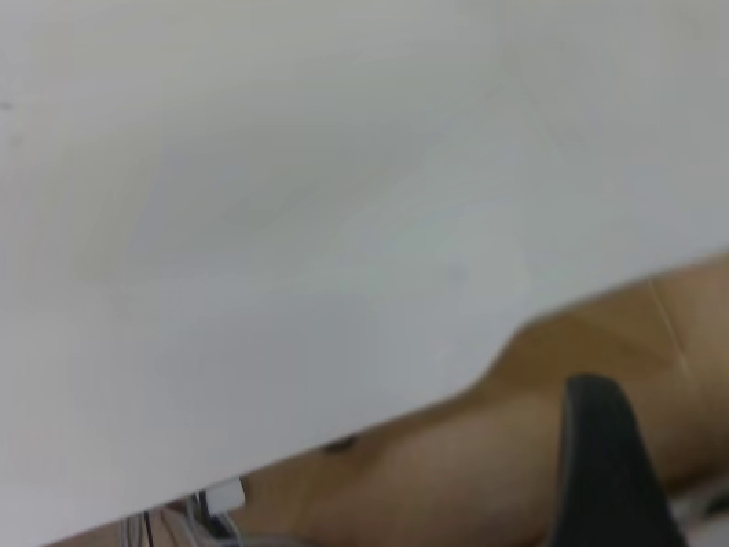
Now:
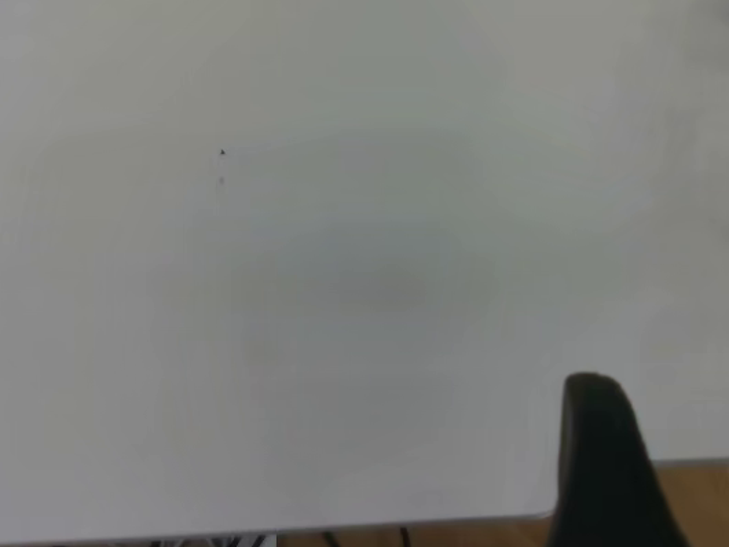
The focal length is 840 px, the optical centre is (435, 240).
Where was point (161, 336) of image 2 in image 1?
[2, 332]
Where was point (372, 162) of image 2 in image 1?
[174, 74]
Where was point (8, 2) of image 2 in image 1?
out of view
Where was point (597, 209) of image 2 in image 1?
[433, 62]
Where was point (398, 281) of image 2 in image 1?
[243, 199]
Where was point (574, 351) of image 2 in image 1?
[445, 221]
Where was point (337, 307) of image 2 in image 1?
[186, 246]
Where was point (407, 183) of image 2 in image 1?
[221, 87]
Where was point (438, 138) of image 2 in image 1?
[240, 25]
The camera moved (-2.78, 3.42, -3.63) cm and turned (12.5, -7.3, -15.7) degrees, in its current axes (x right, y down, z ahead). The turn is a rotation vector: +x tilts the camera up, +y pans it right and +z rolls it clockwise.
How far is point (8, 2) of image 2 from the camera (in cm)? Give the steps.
Match in image 1: out of view, so can't triangulate
Depth ≈ 59.6 cm
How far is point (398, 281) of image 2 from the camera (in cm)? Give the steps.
Match in image 1: (243, 199)
Lens distortion: small
Without the rotation = (243, 199) rotated by (-12.5, 7.3, 15.7) degrees = (344, 345)
Parallax in y = 345 − 281 = 64 px
Pixels from centre = 345 − 240 = 105 px
Depth = (focal length × move down − pixels from centre × move ahead) / parallax = (840 × 3.42 − 105 × (-3.63)) / 64 = (2872.8 − (-381.15)) / 64 = 3253.95 / 64 = 50.8 cm
